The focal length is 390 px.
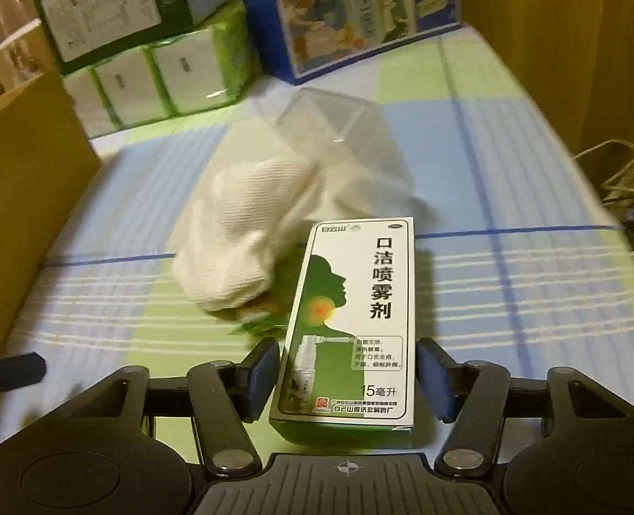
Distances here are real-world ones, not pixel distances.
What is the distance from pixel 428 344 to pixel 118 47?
0.45 meters

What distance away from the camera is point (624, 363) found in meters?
0.15

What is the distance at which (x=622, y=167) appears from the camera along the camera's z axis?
63.1 cm

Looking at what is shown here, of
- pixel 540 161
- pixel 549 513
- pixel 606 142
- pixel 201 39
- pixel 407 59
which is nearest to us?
pixel 549 513

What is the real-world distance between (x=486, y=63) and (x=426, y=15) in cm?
12.0

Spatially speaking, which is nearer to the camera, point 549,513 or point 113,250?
point 549,513

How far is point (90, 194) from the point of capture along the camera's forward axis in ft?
1.17

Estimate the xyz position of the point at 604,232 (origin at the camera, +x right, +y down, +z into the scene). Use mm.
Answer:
(185, -16, 206)

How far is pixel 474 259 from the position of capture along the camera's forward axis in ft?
0.71

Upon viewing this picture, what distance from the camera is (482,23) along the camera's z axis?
0.51 m

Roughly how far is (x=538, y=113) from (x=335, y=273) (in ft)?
0.90

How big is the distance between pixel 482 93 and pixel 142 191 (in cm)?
33.7

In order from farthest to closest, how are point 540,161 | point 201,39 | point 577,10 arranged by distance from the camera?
1. point 577,10
2. point 201,39
3. point 540,161

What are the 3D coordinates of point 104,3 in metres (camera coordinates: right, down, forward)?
(-0.240, -0.275, 0.320)

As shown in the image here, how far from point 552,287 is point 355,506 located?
19.1 centimetres

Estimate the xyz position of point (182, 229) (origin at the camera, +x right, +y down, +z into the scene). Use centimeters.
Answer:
(-10.2, -2.1, 28.7)

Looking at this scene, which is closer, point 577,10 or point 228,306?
point 228,306

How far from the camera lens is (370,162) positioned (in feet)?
0.69

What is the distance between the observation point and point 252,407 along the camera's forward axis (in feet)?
0.34

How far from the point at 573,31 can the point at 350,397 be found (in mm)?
701

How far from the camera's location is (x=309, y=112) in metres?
0.20

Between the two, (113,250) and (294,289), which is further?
(113,250)

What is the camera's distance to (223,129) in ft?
1.25
